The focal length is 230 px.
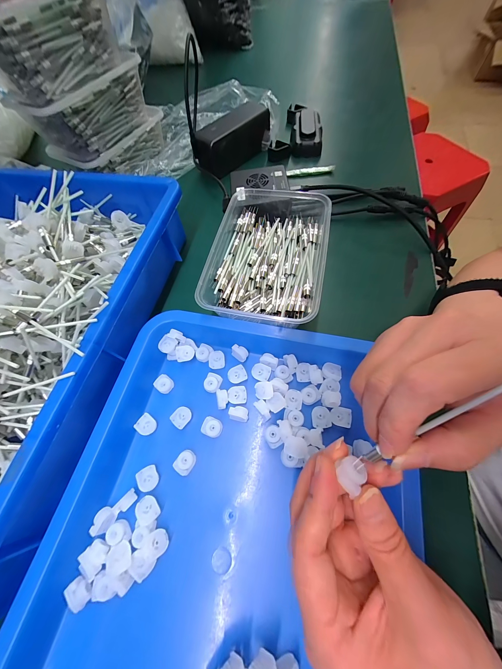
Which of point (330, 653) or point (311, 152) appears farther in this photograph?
point (311, 152)

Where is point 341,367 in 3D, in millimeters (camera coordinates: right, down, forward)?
(92, 34, 233)

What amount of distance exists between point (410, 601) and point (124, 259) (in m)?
0.321

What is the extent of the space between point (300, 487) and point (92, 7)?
52.7cm

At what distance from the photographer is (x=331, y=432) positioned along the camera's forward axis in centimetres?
21.1

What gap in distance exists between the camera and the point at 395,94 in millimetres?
562

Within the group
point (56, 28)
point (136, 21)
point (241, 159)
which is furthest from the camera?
point (136, 21)

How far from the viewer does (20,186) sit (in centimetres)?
32.2

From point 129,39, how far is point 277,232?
74.6 cm

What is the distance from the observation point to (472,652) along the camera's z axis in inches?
3.52

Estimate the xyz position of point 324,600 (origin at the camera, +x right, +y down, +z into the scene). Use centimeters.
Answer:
(3.3, 11.9, 10.3)

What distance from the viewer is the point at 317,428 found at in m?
0.208

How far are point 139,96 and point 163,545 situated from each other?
0.554 m

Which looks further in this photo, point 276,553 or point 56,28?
point 56,28

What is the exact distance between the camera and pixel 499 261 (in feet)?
0.730

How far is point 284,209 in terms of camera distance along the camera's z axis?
312mm

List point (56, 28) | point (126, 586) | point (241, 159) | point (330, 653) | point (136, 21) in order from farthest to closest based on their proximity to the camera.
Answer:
point (136, 21), point (241, 159), point (56, 28), point (126, 586), point (330, 653)

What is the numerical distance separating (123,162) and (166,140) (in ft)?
0.453

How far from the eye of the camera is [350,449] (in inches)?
7.96

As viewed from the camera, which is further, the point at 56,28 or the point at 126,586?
the point at 56,28

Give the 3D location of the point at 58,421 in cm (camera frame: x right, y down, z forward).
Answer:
(-14.3, 6.4, 17.0)

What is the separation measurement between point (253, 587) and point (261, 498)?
0.057 metres

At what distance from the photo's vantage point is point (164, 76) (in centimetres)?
61.3
